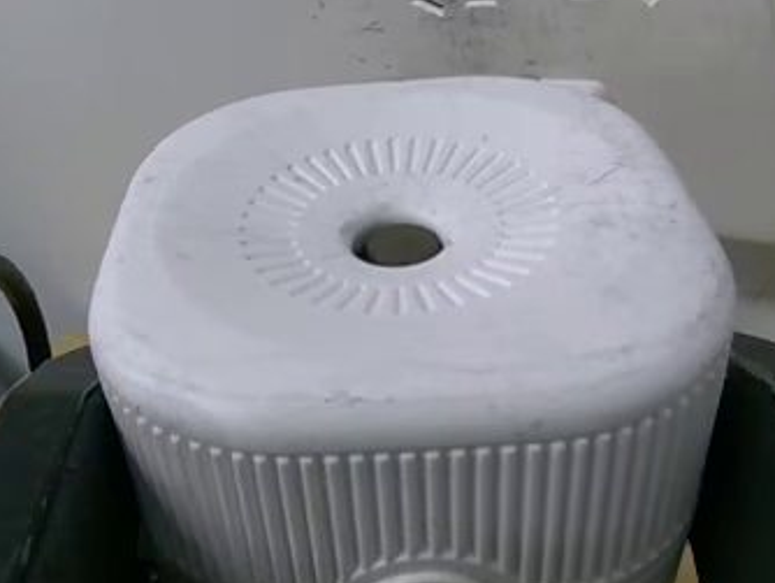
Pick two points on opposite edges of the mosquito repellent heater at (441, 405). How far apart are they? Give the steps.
Physical size ≈ 5.3 cm
Endpoints: (139, 501), (734, 312)
Size in the image = √((734 - 139)² + (501 - 312)²) = 624 px
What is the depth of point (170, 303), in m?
0.075
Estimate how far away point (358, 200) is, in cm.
9.1
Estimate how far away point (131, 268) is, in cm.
7.9
